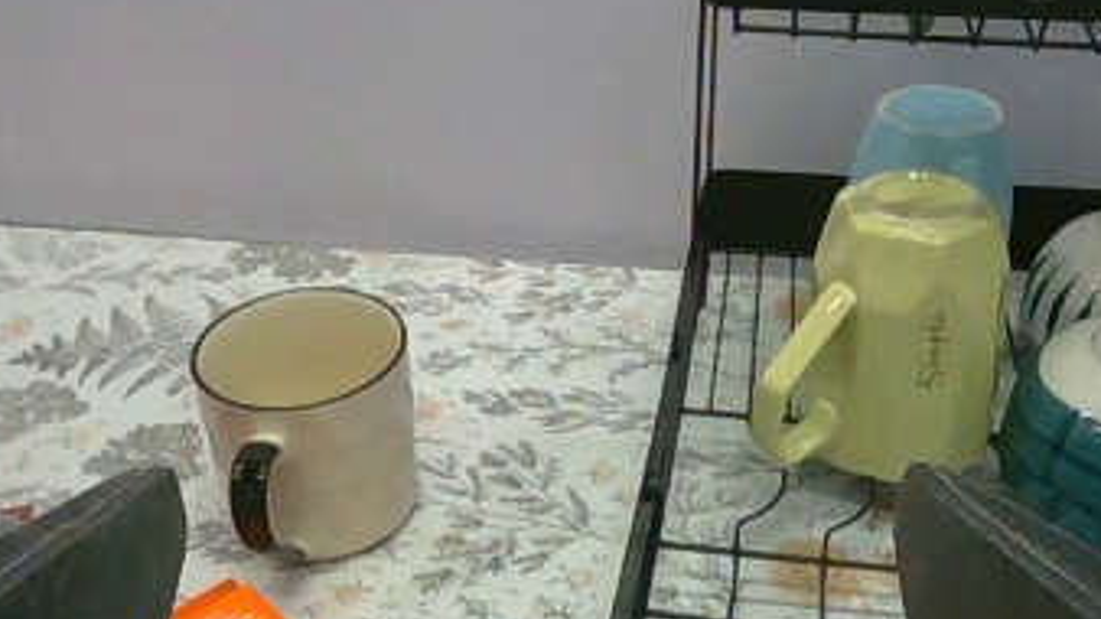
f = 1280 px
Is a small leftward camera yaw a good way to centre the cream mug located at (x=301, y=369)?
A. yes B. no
A. yes
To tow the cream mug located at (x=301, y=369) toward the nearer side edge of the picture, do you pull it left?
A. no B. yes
B. yes
